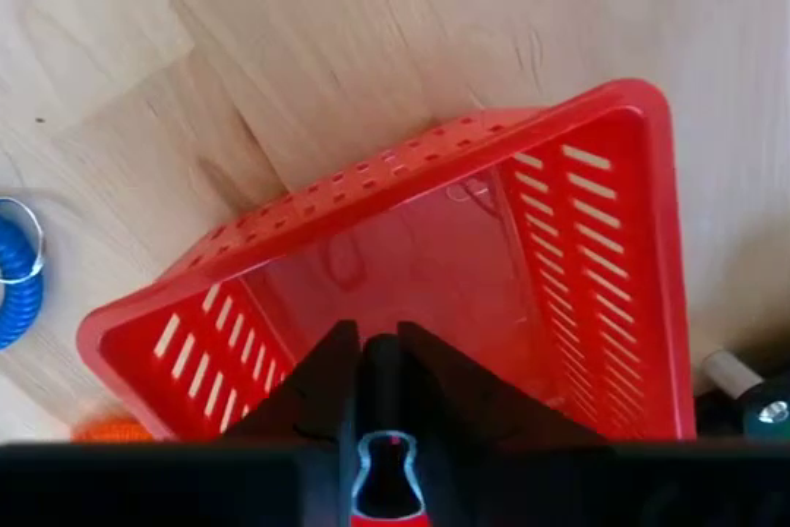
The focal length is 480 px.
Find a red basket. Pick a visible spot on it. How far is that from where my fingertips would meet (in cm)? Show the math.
Where the fingertips would meet: at (384, 342), depth ≈ 10.9 cm
Red basket: at (490, 234), depth ≈ 15.0 cm
Ahead = object depth - fingertip depth = 15.0 - 10.9 = 4.1 cm
Right of the fingertips ≈ 3.8 cm
Down from the fingertips ≈ -2.7 cm
Total distance = √(ahead² + right² + down²) = √(4.1² + 3.8² + (-2.7)²) = 6.2 cm
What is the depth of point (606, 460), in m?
0.038
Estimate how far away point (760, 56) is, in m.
0.131
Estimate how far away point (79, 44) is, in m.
0.115
